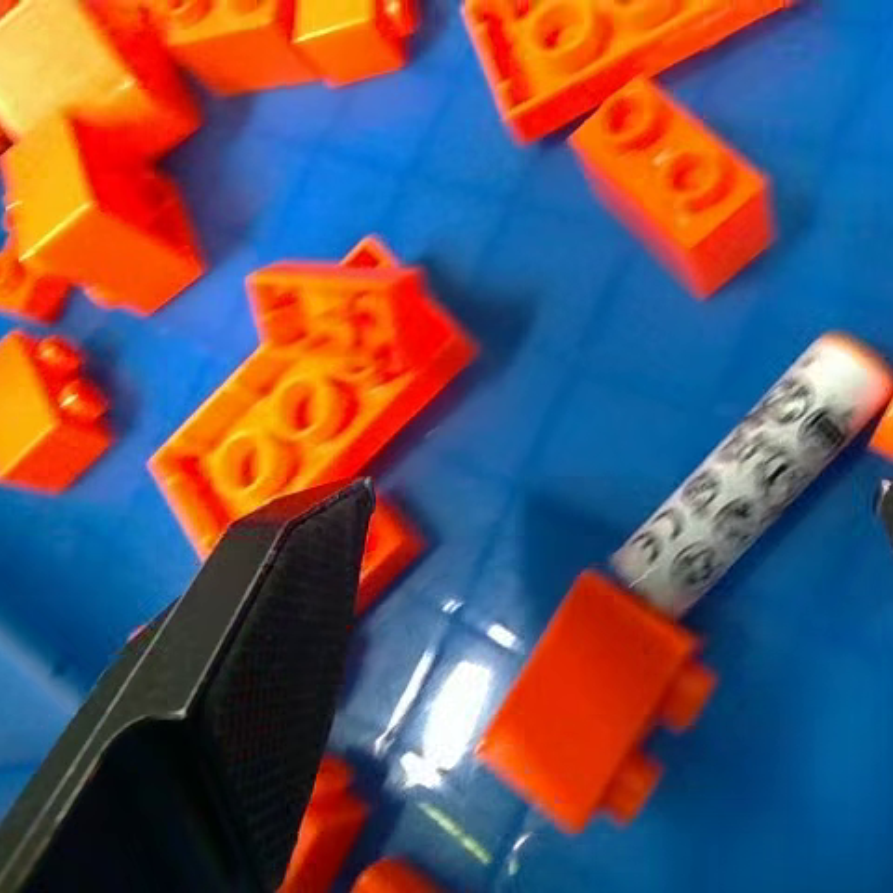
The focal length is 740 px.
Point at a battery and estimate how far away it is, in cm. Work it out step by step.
Location: (750, 475)
Edge pixels: (641, 596), (871, 350)
Apparent span = √((871 - 641)² + (596 - 350)²) = 337 px
Physical span ≈ 5.0 cm
Distance from the camera = focal length · physical span / apparent span = 740 · 5.0 / 337 = 11.0 cm
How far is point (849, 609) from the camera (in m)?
0.105
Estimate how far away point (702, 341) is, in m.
0.123
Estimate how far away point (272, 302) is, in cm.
12.9
